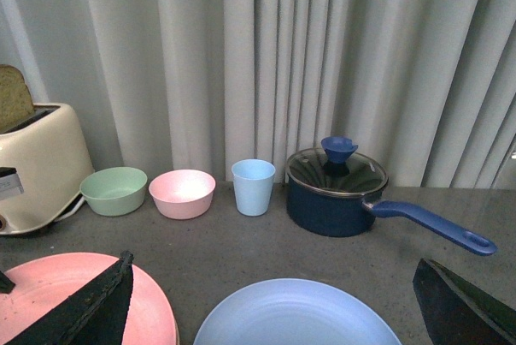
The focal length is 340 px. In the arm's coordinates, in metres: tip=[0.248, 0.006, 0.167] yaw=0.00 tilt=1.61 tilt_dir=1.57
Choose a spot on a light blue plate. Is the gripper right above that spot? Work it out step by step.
Light blue plate: at (301, 342)
Where the gripper would land: below the image
Offset right in the image ≈ 0.052 m
Offset up in the image ≈ 0.183 m
Image right, in the arm's axes = (cos(yaw), sin(yaw)) = (cos(0.00), sin(0.00)) = (1.000, 0.000)
Image up, in the arm's axes = (-sin(yaw), cos(yaw)) = (0.000, 1.000)
Move = offset right × image right + offset up × image up = 0.052 × (1.000, 0.000) + 0.183 × (0.000, 1.000) = (0.052, 0.183) m
New position = tip + move = (0.248, 0.006) + (0.052, 0.183) = (0.300, 0.189) m
Length of the move = √(0.052² + 0.183²) = 0.190 m
Lined up (within 0.02 m)? 0.190 ≥ 0.02, so no
